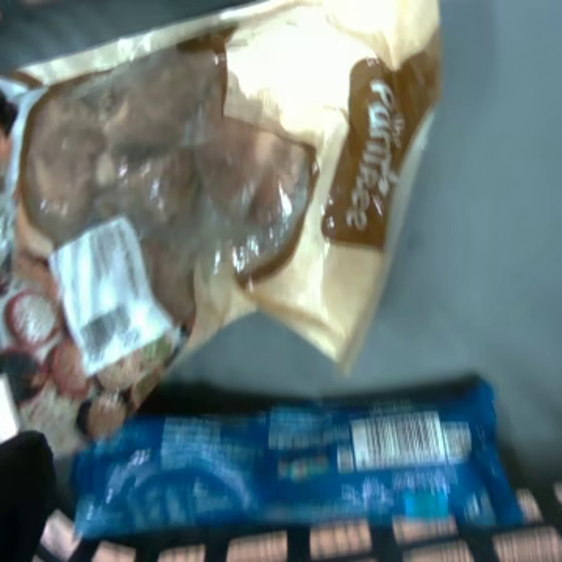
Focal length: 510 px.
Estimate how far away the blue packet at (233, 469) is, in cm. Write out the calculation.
True size ≈ 17.8 cm
Endpoints: (72, 480), (497, 453)
Size in the image = √((497 − 72)² + (480 − 453)²) = 426 px
Depth = focal length × true size ÷ size in the image = 510 × 17.8 ÷ 426 = 21.3 cm
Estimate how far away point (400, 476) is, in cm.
20.3
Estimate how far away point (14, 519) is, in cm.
8.4
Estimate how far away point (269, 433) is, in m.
0.214
